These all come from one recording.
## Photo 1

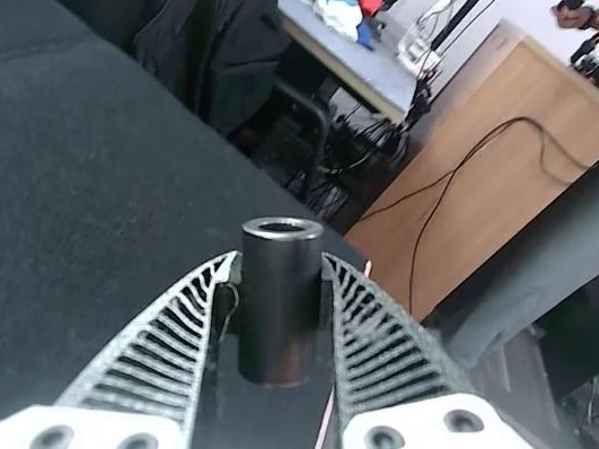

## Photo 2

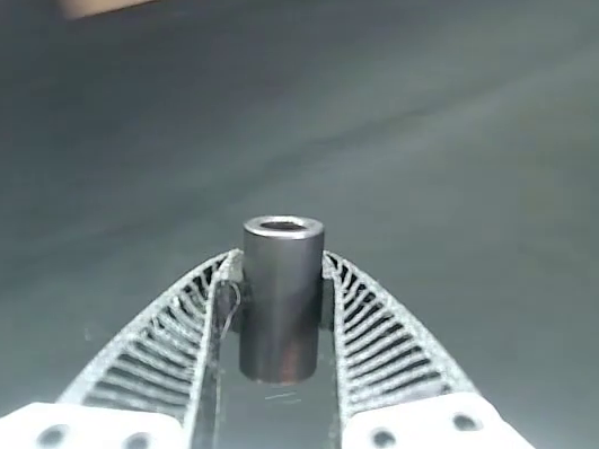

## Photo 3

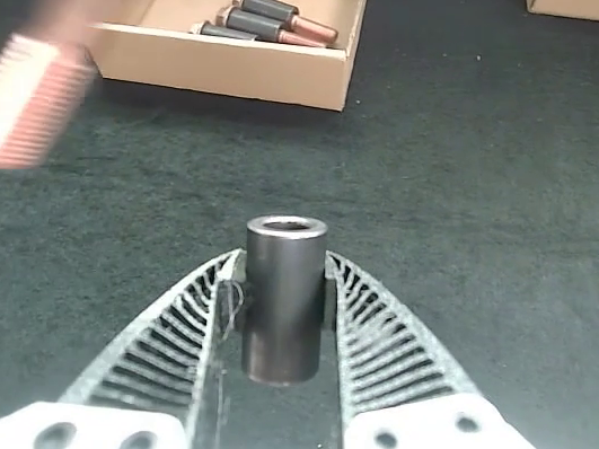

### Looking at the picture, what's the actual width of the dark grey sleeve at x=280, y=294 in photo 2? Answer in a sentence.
To grasp the dark grey sleeve at x=280, y=294 in photo 2, the gripper must open about 1.9 centimeters.

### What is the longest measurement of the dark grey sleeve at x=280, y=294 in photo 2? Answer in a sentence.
The span of the dark grey sleeve at x=280, y=294 in photo 2 along its longest direction is 4.1 centimeters.

